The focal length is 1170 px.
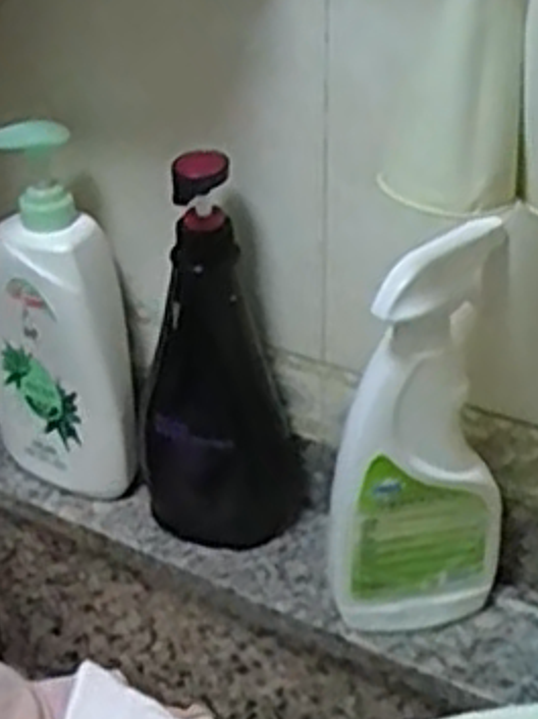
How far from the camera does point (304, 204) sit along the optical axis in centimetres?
71.2

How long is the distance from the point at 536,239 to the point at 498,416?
0.131 m

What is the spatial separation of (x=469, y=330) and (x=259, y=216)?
0.150m

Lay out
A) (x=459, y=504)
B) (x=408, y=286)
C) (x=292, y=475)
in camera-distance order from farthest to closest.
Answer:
(x=292, y=475) > (x=459, y=504) > (x=408, y=286)

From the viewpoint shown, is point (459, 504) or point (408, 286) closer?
point (408, 286)

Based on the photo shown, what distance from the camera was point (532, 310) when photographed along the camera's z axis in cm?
66.1

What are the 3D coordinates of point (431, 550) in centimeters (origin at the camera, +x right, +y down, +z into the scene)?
(9.5, 11.1, 71.5)

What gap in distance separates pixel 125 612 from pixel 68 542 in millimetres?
65

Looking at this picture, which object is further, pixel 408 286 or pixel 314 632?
pixel 314 632

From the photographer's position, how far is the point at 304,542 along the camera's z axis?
79.9 centimetres

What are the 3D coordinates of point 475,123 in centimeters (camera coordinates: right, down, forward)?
(8.6, -9.8, 48.1)

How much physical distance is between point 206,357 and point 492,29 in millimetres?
338

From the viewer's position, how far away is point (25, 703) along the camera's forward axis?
819 mm

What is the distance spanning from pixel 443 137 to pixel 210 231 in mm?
240

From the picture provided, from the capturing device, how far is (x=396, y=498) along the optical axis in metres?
0.685

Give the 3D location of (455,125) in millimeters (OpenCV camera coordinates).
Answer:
(78, -98, 484)

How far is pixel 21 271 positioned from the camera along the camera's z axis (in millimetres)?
750

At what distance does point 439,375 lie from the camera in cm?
64.6

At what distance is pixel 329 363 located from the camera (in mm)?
768

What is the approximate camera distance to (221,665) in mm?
842

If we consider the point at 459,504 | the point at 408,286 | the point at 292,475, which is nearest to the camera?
the point at 408,286

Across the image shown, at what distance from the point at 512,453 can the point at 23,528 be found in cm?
36.3
